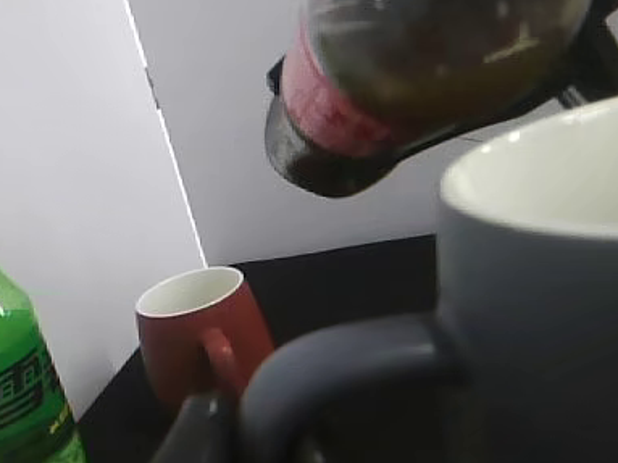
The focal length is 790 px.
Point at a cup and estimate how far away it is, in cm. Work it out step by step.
Position in the image: (205, 337)
Edge pixels: (142, 355), (263, 320)
Size in the image = √((263 − 142)² + (355 − 320)²) = 126 px
Physical size ≈ 8.0 cm
Distance = focal length × physical size / size in the image = 790 × 8.0 / 126 = 50.2 cm
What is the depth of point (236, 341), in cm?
48.9
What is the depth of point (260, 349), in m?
0.504
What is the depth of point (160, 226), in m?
0.706
